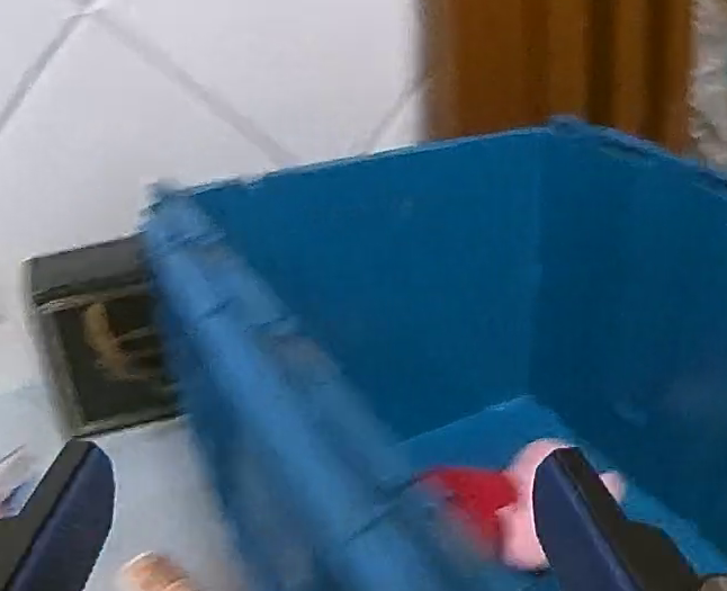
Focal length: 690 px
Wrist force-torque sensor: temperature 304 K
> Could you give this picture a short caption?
Soft toy in a blue bin
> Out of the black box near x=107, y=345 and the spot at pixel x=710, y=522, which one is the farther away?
For the black box near x=107, y=345 versus the spot at pixel x=710, y=522, the deeper object is the black box near x=107, y=345.
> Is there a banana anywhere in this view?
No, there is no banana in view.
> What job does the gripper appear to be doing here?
Putting a toy into or taking it out of a bin
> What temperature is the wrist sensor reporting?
304 K
